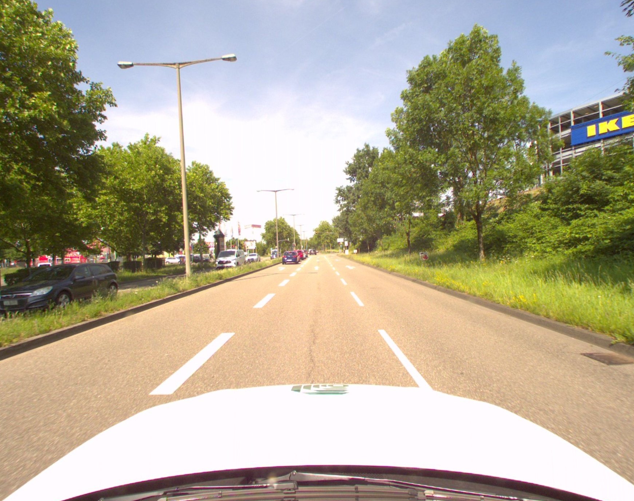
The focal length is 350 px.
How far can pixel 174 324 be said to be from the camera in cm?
756

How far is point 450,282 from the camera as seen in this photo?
478 inches

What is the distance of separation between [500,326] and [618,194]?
479 inches

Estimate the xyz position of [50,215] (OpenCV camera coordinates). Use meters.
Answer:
(-21.11, -2.72, 27.70)

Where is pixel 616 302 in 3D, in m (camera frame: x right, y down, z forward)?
(5.49, 0.94, 6.50)

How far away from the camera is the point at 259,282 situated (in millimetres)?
17255

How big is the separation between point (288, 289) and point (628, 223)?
41.6ft

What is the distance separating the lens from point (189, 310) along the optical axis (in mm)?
9314

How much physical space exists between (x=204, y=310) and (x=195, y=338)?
3.14 meters

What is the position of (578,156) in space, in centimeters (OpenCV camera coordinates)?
(1317, -467, 1780)

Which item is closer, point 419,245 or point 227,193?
point 419,245

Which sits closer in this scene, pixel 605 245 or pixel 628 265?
pixel 628 265

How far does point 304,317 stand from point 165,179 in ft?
74.0

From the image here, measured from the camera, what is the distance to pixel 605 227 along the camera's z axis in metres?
13.0

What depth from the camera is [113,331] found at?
7.02m

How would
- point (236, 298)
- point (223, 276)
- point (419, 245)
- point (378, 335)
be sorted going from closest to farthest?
1. point (378, 335)
2. point (236, 298)
3. point (223, 276)
4. point (419, 245)

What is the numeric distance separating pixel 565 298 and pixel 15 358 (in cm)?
962

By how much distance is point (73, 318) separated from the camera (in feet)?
24.2

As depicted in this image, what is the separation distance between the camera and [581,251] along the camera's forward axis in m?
12.8

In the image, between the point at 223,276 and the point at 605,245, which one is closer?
the point at 605,245

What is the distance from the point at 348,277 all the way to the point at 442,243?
1763 cm

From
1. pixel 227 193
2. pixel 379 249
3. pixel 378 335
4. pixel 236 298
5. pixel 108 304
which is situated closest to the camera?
pixel 378 335

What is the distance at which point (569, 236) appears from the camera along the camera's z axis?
14.8 m
